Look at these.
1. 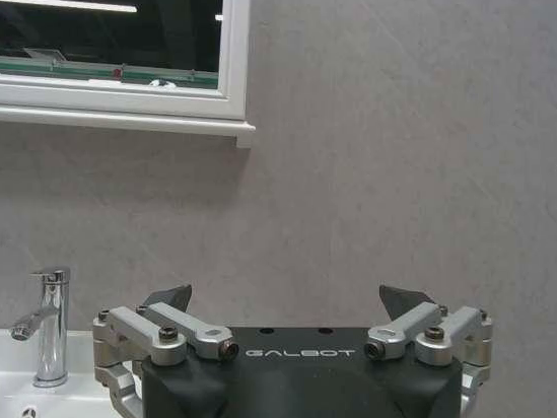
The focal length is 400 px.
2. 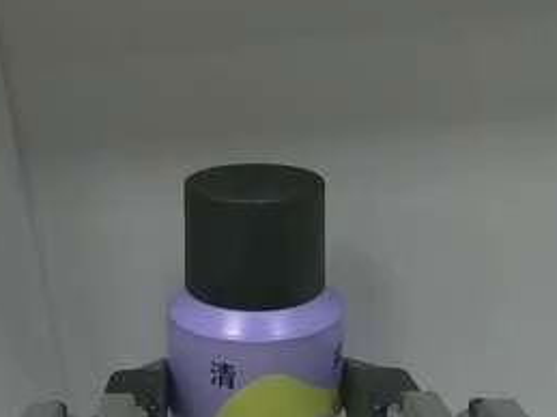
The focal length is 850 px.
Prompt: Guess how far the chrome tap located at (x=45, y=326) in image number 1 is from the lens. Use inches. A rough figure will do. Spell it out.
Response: twenty-five inches

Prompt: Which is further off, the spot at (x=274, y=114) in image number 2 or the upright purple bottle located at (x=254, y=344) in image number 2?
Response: the spot at (x=274, y=114) in image number 2

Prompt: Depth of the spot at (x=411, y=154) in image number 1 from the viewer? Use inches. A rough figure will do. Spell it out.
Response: thirty-one inches

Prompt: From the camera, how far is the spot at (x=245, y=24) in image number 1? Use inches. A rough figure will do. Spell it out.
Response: twenty-six inches

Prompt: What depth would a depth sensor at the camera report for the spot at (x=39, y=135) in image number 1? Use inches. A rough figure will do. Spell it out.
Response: twenty-eight inches

